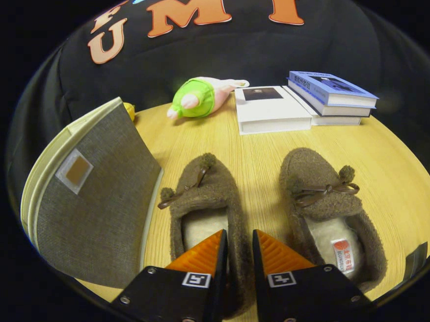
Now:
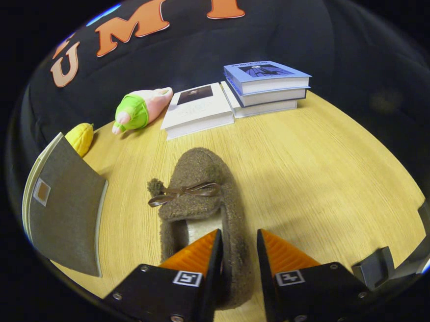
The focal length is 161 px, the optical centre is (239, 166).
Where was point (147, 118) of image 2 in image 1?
[212, 108]
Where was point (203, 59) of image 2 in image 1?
[263, 60]
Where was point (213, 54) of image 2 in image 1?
[272, 57]
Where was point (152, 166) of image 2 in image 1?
[228, 160]
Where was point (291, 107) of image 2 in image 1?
[355, 123]
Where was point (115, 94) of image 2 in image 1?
[163, 80]
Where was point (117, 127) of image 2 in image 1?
[174, 111]
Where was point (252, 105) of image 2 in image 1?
[329, 116]
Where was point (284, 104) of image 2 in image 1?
[351, 119]
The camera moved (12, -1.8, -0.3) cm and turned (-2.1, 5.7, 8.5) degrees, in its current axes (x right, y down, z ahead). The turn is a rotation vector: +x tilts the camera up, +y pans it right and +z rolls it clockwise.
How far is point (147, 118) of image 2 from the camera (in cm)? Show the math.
Same point in image 1: (212, 108)
Lens distortion: too large to triangulate
Estimated depth ~ 37.7 cm
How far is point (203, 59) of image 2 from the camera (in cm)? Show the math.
Same point in image 1: (263, 60)
Lens distortion: too large to triangulate
Estimated depth ~ 51.6 cm
